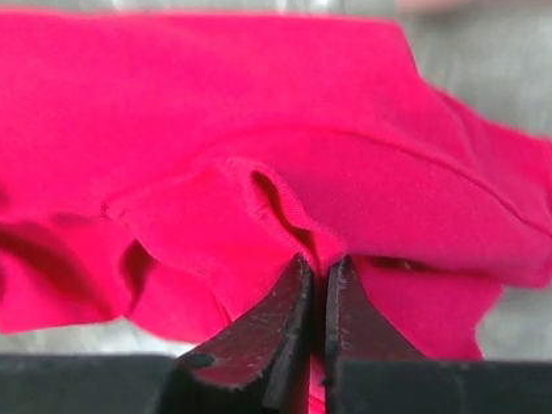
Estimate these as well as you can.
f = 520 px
**Question:** What is the depth value of the point at (519, 37)? Reply in plain English.
**Answer:** Its depth is about 296 mm.

**Question:** Give me the depth of the point at (297, 222). Reply in plain English.
**Answer:** The point at (297, 222) sits about 151 mm away.

**Question:** camera to the point at (485, 51) distance pls
Reply in plain English.
**Answer:** 301 mm.

**Question:** Give the 3D distance separating the point at (291, 275) and the point at (258, 191). Reply in plain English.
**Answer:** Straight line: 46 mm.

**Question:** Which lies at the greater depth: the point at (291, 275) or the point at (258, 191)? Reply in plain English.
**Answer:** The point at (258, 191) is the more distant one.

